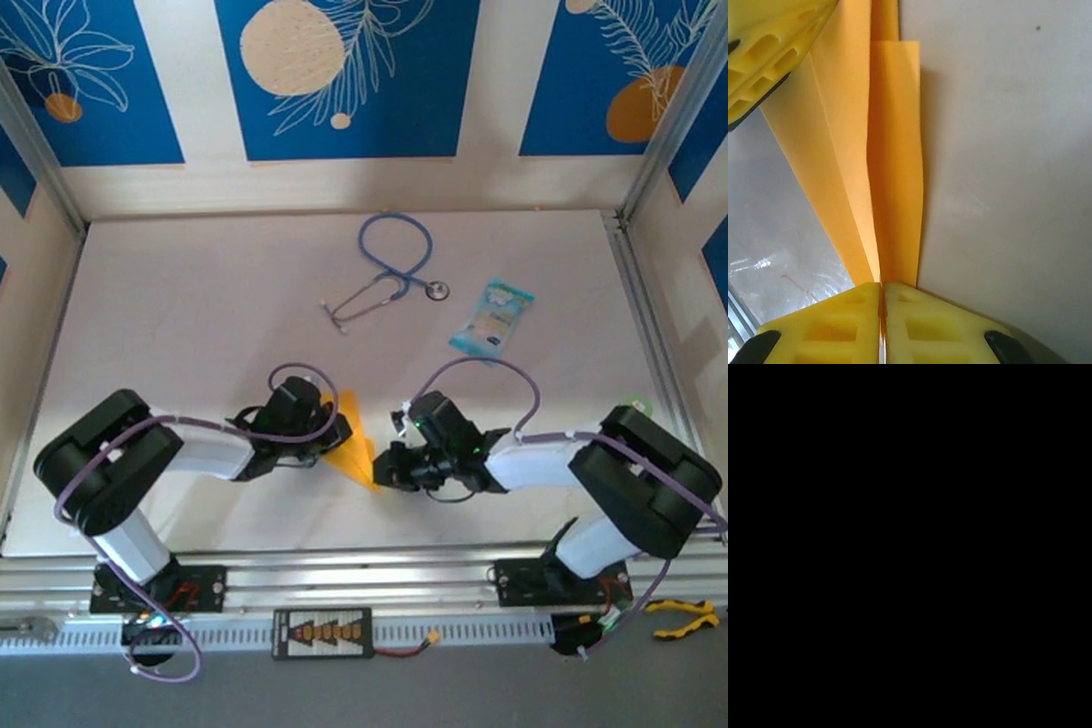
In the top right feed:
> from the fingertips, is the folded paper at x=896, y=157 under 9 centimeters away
yes
